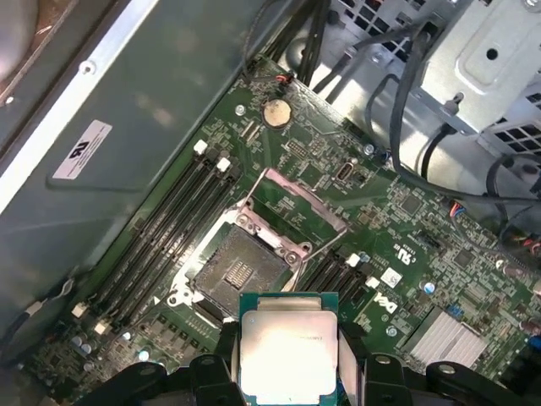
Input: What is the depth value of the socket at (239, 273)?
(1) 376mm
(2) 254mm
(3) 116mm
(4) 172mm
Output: (2)
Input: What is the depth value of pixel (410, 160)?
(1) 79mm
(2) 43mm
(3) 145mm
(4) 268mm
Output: (4)
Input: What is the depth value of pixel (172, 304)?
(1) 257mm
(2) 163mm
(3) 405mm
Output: (1)
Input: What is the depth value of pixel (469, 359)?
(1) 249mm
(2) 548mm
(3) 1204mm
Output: (1)
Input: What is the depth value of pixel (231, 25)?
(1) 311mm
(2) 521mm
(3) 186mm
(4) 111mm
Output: (3)
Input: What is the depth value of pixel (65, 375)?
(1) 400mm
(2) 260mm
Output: (2)
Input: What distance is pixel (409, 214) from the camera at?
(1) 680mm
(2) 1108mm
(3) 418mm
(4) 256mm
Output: (4)
